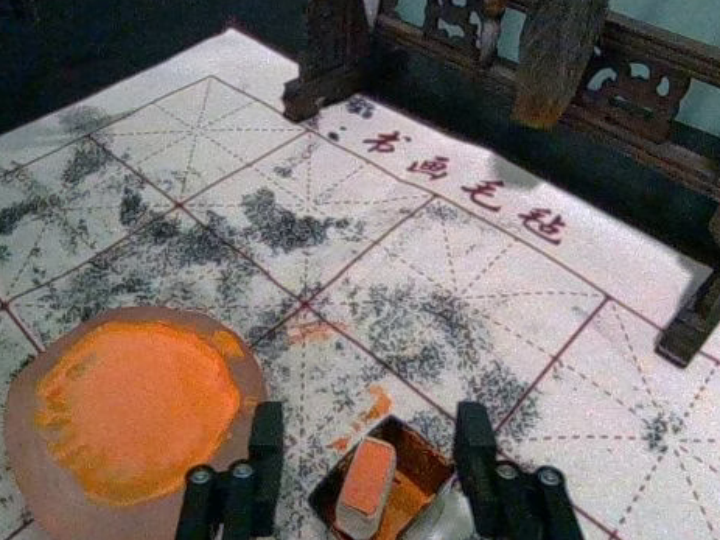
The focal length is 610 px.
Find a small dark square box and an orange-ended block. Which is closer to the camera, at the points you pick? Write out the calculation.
Small dark square box: at (419, 464), depth ≈ 19.3 cm
Orange-ended block: at (367, 480), depth ≈ 14.7 cm
Depths: 14.7 < 19.3
Closer: orange-ended block
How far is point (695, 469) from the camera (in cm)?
22.3
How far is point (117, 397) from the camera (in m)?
0.231
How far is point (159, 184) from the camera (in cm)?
34.9
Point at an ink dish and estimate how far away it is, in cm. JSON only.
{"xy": [145, 406], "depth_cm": 22.7}
